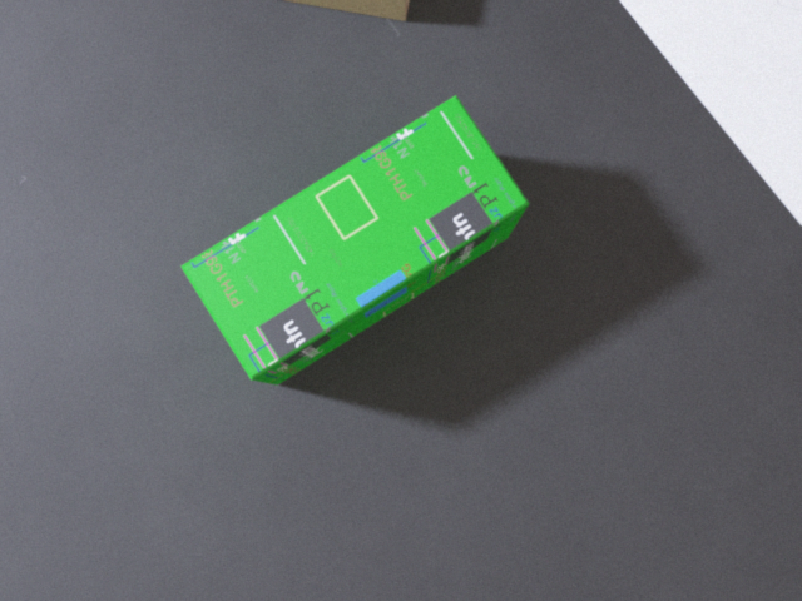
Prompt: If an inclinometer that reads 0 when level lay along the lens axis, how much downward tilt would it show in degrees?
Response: 83 deg.

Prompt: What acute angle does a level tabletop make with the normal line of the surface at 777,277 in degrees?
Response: 90 deg.

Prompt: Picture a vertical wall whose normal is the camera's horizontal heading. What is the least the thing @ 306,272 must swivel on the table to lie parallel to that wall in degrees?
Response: 33 deg.

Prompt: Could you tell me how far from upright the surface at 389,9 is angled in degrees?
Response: 0 deg.

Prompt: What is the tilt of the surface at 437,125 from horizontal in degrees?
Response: 0 deg.

